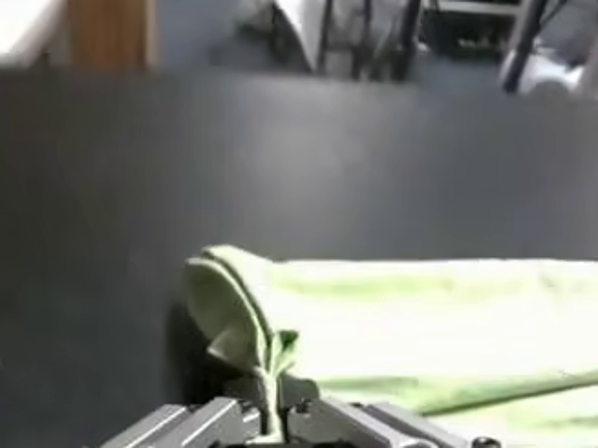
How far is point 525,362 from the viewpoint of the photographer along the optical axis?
0.909ft

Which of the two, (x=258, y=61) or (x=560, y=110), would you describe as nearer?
(x=560, y=110)

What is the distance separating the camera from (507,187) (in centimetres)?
43.9

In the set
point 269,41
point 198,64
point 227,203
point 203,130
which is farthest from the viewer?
point 269,41

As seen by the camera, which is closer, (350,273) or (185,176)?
(350,273)

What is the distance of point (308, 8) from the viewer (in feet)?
10.604

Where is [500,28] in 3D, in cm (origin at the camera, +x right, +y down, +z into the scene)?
(125.2, -122.4, 393.6)

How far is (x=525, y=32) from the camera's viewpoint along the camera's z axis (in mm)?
2389

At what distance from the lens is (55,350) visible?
0.240m

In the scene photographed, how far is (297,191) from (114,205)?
0.116 metres

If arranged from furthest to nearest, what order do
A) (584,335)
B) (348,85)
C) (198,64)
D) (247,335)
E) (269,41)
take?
(269,41) > (198,64) > (348,85) > (584,335) > (247,335)

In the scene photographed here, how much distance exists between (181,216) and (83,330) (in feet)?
0.354

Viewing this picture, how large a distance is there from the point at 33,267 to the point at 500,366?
223mm

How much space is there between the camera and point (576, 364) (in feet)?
0.912

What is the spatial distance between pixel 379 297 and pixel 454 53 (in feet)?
12.654

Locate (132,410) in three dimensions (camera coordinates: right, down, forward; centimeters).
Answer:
(-6.3, 7.0, 22.0)

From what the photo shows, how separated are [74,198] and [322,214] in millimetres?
148

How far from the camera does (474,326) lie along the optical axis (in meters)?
0.281

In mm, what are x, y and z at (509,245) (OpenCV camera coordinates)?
(124, 13, 370)

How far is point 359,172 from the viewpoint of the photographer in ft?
1.391

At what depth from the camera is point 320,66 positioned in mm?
3254

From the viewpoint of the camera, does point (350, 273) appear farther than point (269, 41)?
No

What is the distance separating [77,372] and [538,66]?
9.850 ft
